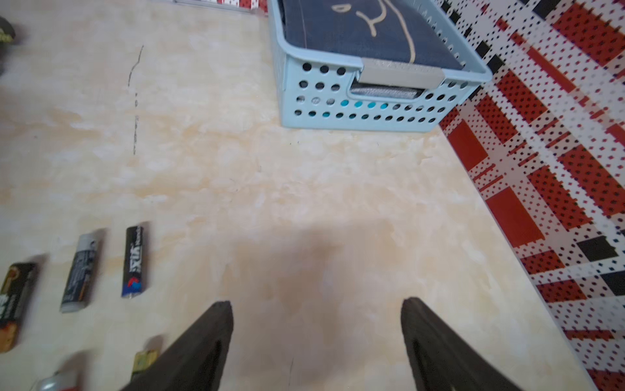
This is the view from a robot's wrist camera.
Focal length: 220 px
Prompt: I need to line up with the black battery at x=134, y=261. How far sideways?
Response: Left by 11.9 cm.

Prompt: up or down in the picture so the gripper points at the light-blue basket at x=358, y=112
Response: Up.

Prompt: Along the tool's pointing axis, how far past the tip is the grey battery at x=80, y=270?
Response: ~3.7 cm.

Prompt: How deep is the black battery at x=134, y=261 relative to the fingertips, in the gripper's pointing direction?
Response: ~4.6 cm.

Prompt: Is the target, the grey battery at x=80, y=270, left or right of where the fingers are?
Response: Left.

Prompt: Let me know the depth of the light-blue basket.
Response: ~23.1 cm.

